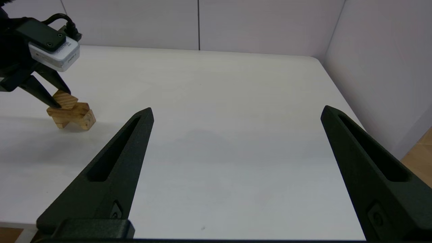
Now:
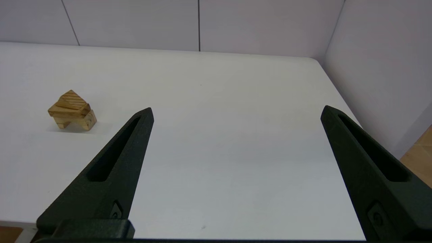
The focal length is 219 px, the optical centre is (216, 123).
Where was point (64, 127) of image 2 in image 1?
[63, 127]
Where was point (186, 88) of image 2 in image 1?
[186, 87]
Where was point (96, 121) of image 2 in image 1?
[95, 121]
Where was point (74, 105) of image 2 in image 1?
[72, 104]
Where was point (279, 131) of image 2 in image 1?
[280, 131]
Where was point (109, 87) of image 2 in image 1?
[108, 86]
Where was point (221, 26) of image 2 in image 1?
[221, 25]
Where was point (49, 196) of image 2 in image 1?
[48, 197]
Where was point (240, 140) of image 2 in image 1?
[240, 140]
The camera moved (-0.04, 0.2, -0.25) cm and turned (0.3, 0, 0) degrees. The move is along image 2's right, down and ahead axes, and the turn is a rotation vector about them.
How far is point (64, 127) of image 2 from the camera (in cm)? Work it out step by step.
Same point in image 1: (63, 127)
Lens distortion: small
Without the rotation = (63, 127) rotated by (-0.3, 0, 0) degrees = (63, 128)
Parallax in x = 63 − 64 = -1 px, too small to triangulate
Depth ≈ 39.6 cm
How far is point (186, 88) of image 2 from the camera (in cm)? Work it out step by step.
Same point in image 1: (186, 87)
Lens distortion: small
Without the rotation = (186, 87) rotated by (-0.3, 0, 0) degrees = (186, 88)
Parallax in x = 186 − 186 = 0 px, too small to triangulate
Depth ≈ 51.1 cm
